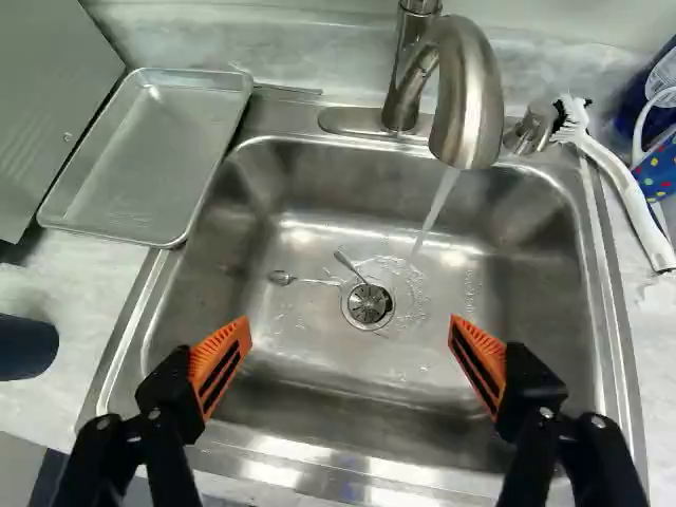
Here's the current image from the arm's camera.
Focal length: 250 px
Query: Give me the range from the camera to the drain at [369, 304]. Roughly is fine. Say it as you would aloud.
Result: fifty-three centimetres
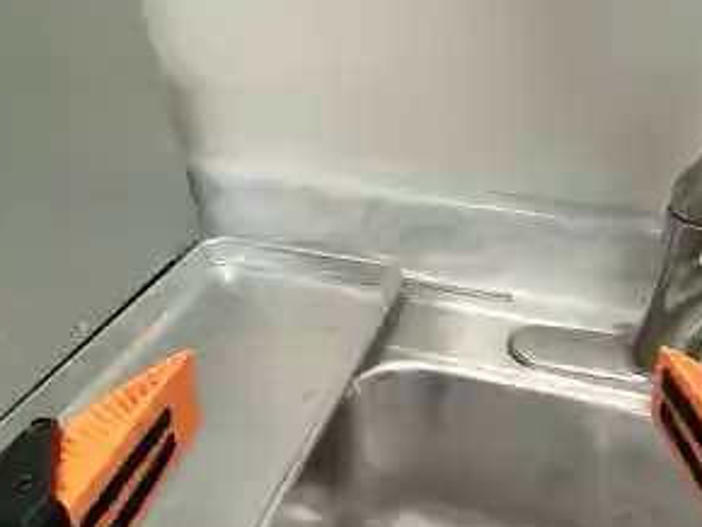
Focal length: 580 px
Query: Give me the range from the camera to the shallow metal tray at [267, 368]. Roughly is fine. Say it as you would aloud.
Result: fifty-two centimetres
